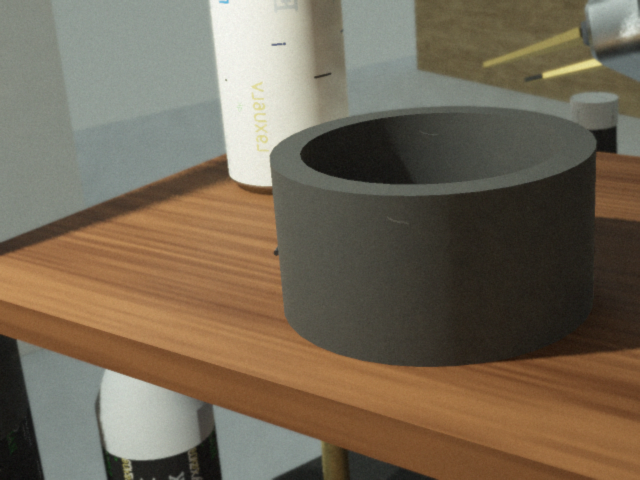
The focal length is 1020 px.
what depth is the spot at pixel 288,174 at The depth is 279mm.
depth from camera for the spot at pixel 120,427 Somewhere near 503mm.
Which one is less deep in the scene, the spot at pixel 159,311 or the spot at pixel 345,95? Looks like the spot at pixel 159,311.
distance from camera to the spot at pixel 169,164? 4429mm, roughly.
If I'm looking through this camera, how far away is the spot at pixel 7,220? 2623mm from the camera.
What is the true 3D distance from the spot at pixel 159,311 to the spot at pixel 570,157? Around 133mm.
what is distance of the spot at pixel 570,157 to the camera 274mm, roughly.
